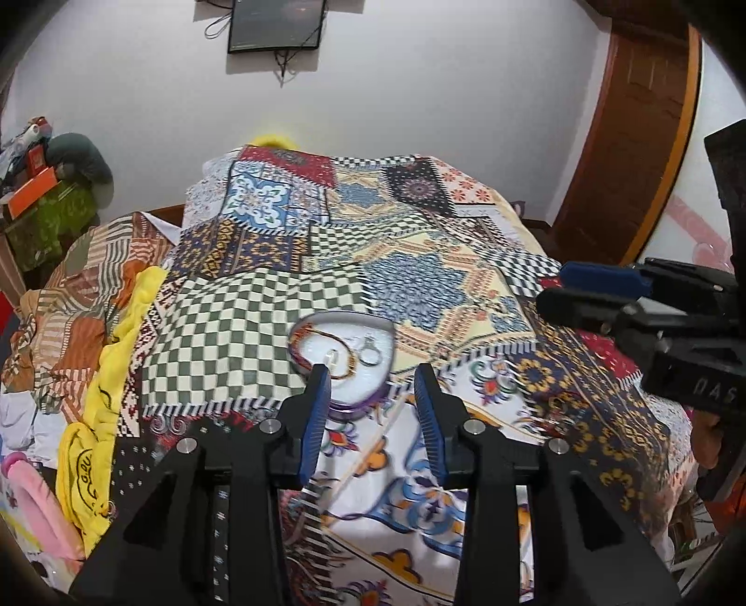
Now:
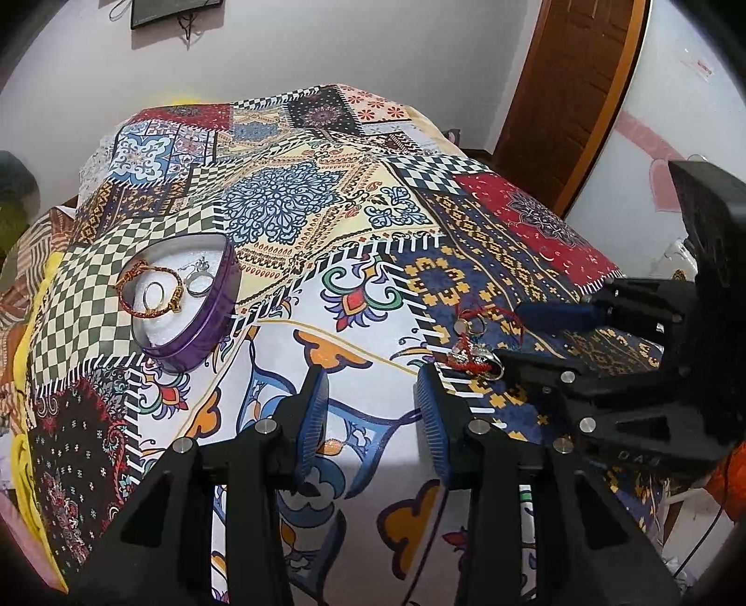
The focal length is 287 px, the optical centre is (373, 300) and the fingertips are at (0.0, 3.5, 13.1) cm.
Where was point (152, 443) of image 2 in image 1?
[324, 474]
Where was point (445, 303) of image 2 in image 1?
[541, 390]
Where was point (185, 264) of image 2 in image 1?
[351, 335]
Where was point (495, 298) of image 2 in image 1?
[570, 386]
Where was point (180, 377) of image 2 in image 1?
[345, 425]
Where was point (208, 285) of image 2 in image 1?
[377, 359]
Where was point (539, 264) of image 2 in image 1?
[595, 362]
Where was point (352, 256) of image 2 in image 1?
[487, 354]
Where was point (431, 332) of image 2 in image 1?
[533, 409]
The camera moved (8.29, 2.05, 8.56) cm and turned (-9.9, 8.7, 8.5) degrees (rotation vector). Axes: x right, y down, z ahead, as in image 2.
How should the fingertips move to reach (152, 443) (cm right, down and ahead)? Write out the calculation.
In image 1: (324, 474)
Lens distortion: too large to triangulate
Depth ≈ 11.6 cm
Right of the camera ≈ -13.2 cm
Down from the camera ≈ 8.5 cm
Offset = (right, down, depth) − fingertips = (-13.2, 8.5, 11.6) − (0.0, 3.5, 13.1) = (-13.2, 5.0, -1.5) cm
Would the fingertips close on that exact spot? no
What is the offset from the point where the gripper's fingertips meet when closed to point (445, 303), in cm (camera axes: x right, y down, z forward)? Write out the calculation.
In image 1: (541, 390)
Lens distortion: too large to triangulate
Depth ≈ 16.9 cm
Right of the camera = (x − centre x) × depth ÷ focal length = (445 − 373) × 16.9 ÷ 287 = 4.2 cm
Down from the camera = (y − centre y) × depth ÷ focal length = (303 − 300) × 16.9 ÷ 287 = 0.2 cm
Offset = (right, down, depth) − fingertips = (4.2, 0.2, 16.9) − (0.0, 3.5, 13.1) = (4.2, -3.3, 3.8) cm
Would the fingertips close on that exact spot? no
